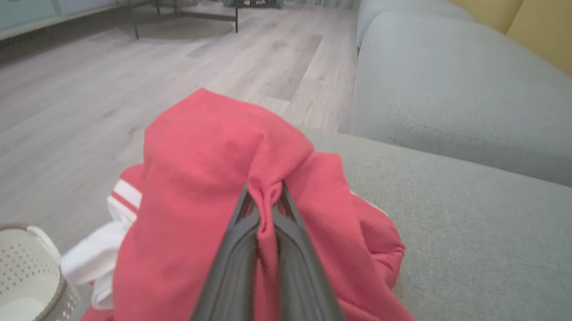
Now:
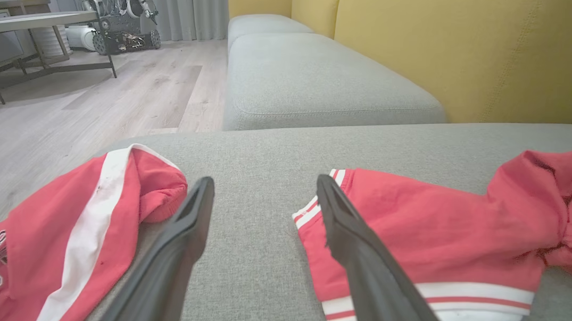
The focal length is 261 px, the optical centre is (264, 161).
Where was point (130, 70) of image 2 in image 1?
[251, 27]
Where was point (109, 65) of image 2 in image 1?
[234, 18]
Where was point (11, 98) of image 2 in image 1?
[145, 34]
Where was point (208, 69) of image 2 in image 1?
[328, 41]
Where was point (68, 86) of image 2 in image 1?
[193, 33]
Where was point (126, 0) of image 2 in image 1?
out of view
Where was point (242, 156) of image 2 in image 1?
[454, 211]
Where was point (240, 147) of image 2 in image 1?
[443, 191]
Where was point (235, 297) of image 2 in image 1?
out of view
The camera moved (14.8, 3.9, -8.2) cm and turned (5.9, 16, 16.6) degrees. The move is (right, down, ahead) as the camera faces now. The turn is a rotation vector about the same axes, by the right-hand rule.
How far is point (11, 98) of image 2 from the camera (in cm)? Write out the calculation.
Match in image 1: (145, 34)
Lens distortion: too large to triangulate
Estimated depth ≈ 164.2 cm
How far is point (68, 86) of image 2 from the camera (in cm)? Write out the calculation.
Match in image 1: (193, 33)
Lens distortion: small
Without the rotation = (193, 33) rotated by (-5.9, -16, -16.6) degrees = (77, 88)
Disparity in x = 77 - 68 = 9 px, too small to triangulate
Estimated depth ≈ 180.8 cm
